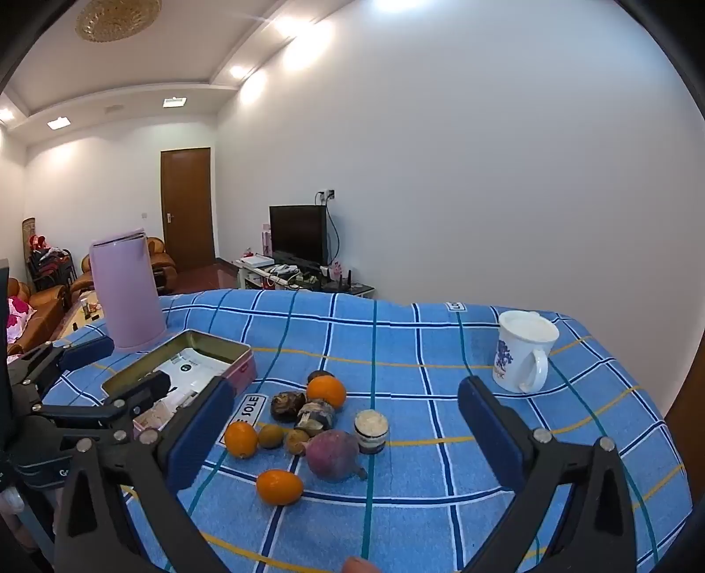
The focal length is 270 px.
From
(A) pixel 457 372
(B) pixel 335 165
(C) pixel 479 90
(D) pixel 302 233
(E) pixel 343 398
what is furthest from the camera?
(D) pixel 302 233

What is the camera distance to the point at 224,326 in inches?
18.81

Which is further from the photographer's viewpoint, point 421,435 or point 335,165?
point 335,165

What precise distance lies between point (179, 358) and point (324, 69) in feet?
7.649

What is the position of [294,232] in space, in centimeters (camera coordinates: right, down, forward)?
(-40.9, -56.4, 212.6)

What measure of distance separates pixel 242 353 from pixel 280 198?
92.95 inches

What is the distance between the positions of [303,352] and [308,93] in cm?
232.8

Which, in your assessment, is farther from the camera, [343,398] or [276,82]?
[276,82]

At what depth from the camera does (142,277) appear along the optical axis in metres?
0.407

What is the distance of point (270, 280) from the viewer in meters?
2.112

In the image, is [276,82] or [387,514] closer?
[387,514]

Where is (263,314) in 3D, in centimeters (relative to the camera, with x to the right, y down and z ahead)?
(-15.3, 2.3, 49.5)

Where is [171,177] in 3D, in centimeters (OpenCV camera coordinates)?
(-278.4, -199.9, 334.9)

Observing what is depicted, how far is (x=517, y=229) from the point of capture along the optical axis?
3.395 ft

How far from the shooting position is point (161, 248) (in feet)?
10.600

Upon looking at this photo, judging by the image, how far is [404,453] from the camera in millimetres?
247

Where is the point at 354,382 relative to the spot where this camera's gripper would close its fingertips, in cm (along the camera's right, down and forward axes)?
(1.2, 7.6, 23.8)

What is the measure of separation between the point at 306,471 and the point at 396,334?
0.917 feet

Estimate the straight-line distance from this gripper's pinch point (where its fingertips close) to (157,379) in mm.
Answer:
123

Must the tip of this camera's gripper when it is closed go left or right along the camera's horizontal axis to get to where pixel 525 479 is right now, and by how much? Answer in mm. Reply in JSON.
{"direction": "right", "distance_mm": 51}

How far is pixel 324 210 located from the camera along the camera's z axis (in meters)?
1.822

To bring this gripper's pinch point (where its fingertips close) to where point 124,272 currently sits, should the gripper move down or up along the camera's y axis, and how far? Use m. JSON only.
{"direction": "up", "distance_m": 0.090}

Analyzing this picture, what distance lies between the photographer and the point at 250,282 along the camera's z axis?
2.540 meters

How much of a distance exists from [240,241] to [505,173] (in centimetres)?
323.6

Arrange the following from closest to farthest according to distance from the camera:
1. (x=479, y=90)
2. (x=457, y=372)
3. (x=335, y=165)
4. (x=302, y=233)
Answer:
(x=457, y=372), (x=479, y=90), (x=335, y=165), (x=302, y=233)

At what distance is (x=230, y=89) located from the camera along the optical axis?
2.700 metres

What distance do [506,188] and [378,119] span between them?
92.2cm
